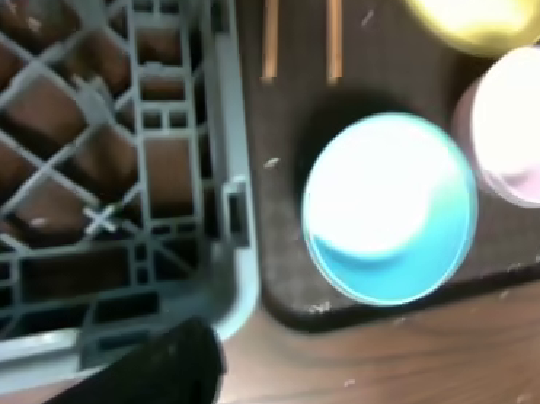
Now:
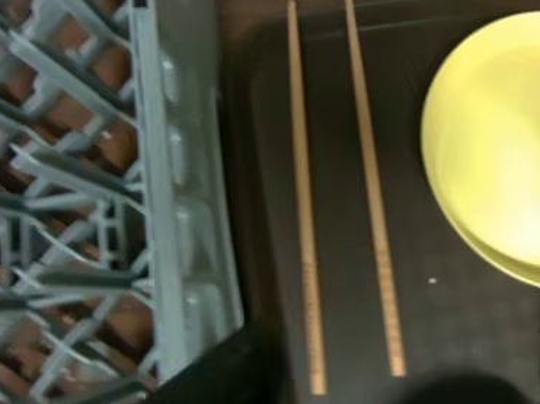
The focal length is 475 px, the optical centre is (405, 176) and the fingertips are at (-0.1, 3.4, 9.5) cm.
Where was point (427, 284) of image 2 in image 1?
[362, 22]
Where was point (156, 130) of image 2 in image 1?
out of view
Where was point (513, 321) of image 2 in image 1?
[421, 67]
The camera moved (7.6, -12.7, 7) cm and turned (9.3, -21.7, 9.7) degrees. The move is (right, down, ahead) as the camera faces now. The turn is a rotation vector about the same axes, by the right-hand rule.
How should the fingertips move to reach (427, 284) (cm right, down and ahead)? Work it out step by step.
Match in image 1: (362, 22)
Lens distortion: small
Corrected for the turn = (362, 22) rotated by (-9.3, 21.7, -9.7) degrees = (524, 95)
Shift in y = 95 − 284 = -189 px
Pixels from centre = 95 − 176 = -81 px
Depth = (focal length × move down − pixels from centre × move ahead) / shift = (475 × (-12.7) − (-81) × 7) / (-189) = (-6032.5 − (-567)) / (-189) = -5465.5 / (-189) = 28.9 cm
Right of the camera = (x − centre x) × depth / focal length = (427 − 405) × 28.9 / 475 = 1.3 cm
Down from the camera = (y − centre y) × depth / focal length = (284 − 176) × 28.9 / 475 = 6.6 cm
From the fingertips = (right, down, depth) − fingertips = (1.3, 6.6, 28.9) − (-0.1, 3.4, 9.5) = (1.4, 3.2, 19.4) cm
Is that point where the fingertips would close? no
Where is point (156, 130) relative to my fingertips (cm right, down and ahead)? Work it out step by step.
Match in image 1: out of view, so can't triangulate
Estimated depth ≈ 19.4 cm
Right of the camera = (x − centre x) × depth / focal length = (156 − 405) × 19.4 / 475 = -10.2 cm
Down from the camera = (y − centre y) × depth / focal length = (130 − 176) × 19.4 / 475 = -1.9 cm
From the fingertips = (right, down, depth) − fingertips = (-10.2, -1.9, 19.4) − (-0.1, 3.4, 9.5) = (-10.1, -5.3, 9.9) cm
Is that point where the fingertips would close? no
